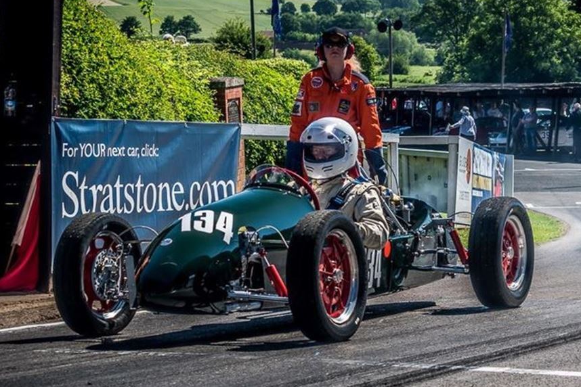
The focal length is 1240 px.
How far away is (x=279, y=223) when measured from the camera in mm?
7939

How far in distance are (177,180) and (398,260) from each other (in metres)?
3.19

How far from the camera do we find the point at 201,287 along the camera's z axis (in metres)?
7.32

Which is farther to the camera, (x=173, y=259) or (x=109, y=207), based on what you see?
(x=109, y=207)

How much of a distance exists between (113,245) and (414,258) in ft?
8.38

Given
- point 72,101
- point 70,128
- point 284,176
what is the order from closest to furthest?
point 284,176
point 70,128
point 72,101

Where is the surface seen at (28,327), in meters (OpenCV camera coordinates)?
(-1.77, 0.91, 8.41)

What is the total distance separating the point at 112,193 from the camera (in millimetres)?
10784

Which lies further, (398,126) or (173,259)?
(398,126)

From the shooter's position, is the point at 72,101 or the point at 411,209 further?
the point at 72,101

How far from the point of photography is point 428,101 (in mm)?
50713

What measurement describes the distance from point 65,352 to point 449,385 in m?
2.32

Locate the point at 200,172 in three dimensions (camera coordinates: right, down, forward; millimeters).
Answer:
(-868, -198, 11945)

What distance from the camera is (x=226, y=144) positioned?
12461 millimetres

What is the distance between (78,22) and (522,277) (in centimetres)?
640

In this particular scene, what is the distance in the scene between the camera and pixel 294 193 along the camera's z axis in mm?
8277

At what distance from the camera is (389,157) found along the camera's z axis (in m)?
15.9

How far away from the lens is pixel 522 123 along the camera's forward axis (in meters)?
46.5

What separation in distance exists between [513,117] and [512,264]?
38234mm

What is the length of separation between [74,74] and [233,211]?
5.95 metres

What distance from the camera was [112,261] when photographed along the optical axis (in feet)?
25.7

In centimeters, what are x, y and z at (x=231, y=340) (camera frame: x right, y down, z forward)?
(-36, 90, 760)

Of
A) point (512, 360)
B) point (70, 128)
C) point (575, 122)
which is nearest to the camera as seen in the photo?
point (512, 360)
